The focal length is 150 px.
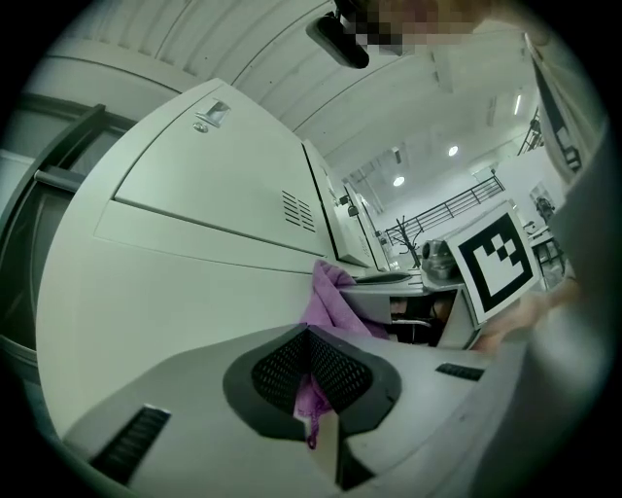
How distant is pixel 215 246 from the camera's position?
10.6cm

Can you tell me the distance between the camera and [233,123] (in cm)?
18.5

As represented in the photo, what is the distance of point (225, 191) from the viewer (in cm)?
13.3

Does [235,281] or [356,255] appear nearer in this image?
[235,281]

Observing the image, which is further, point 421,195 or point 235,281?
point 421,195

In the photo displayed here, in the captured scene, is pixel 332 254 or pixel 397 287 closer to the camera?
pixel 397 287

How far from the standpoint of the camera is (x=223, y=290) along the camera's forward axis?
3.82 inches

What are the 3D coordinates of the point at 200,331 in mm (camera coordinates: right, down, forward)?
(-71, 53, 74)

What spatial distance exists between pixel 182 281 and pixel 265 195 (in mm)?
139

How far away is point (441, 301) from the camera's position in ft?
0.283

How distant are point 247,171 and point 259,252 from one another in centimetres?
11.3

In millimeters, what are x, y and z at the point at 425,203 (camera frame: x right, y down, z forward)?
(4597, -1833, 4933)

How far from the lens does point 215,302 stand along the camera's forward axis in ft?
0.293

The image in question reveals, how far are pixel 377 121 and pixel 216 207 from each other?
1.810 m

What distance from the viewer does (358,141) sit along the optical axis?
52.40 inches

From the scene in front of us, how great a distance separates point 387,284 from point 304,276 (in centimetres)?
9.3

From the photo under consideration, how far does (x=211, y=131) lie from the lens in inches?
5.51

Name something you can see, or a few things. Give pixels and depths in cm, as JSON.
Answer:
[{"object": "cloth", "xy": [328, 302], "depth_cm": 14.6}]
